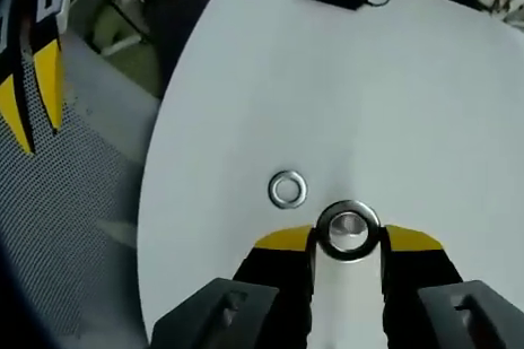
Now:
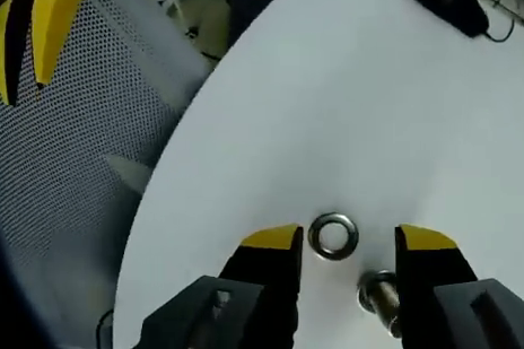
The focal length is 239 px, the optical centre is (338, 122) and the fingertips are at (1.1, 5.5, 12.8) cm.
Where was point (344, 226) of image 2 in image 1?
[294, 181]
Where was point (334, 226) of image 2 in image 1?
[285, 182]
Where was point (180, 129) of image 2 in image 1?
[149, 164]
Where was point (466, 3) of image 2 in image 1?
out of view
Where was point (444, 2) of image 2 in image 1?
out of view
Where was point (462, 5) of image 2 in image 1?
out of view
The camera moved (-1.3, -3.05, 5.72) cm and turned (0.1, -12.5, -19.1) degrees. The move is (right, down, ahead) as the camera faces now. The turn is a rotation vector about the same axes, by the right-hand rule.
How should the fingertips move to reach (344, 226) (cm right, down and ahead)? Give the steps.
Match in image 1: (294, 181)
Lens distortion: too large to triangulate
Estimated depth ≈ 16.6 cm
Right of the camera ≈ 0.4 cm
Down from the camera ≈ 7.7 cm
Offset = (right, down, depth) − fingertips = (0.4, 7.7, 16.6) − (1.1, 5.5, 12.8) = (-0.7, 2.2, 3.8) cm
Between the fingers? no
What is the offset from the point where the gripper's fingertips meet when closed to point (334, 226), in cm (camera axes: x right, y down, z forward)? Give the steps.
Match in image 1: (285, 182)
Lens distortion: too large to triangulate
Estimated depth ≈ 16.6 cm
Right of the camera ≈ -0.3 cm
Down from the camera ≈ 7.8 cm
Offset = (right, down, depth) − fingertips = (-0.3, 7.8, 16.6) − (1.1, 5.5, 12.8) = (-1.4, 2.3, 3.8) cm
Between the fingers? no
